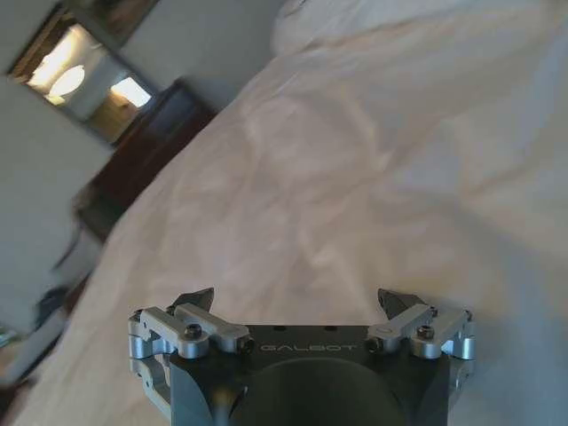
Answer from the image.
1. I'd like the distance from the camera to the spot at (x=540, y=197).
A) 0.18 metres B) 0.03 metres C) 0.09 metres D) 0.05 metres
A
2. Which one is more in the foreground, the spot at (x=380, y=160) or the spot at (x=331, y=51)?
A) the spot at (x=331, y=51) B) the spot at (x=380, y=160)
B
3. Let me know the depth of the spot at (x=469, y=267).
A) 0.05 metres B) 0.09 metres C) 0.18 metres
C
4. So how far away from us is the spot at (x=168, y=120) in this picture?
A) 1.73 metres B) 1.06 metres C) 4.59 metres D) 2.82 metres
D
5. What's the camera's distance to the spot at (x=95, y=52)?
A) 0.36 metres B) 2.90 metres C) 0.72 metres D) 1.45 metres
B
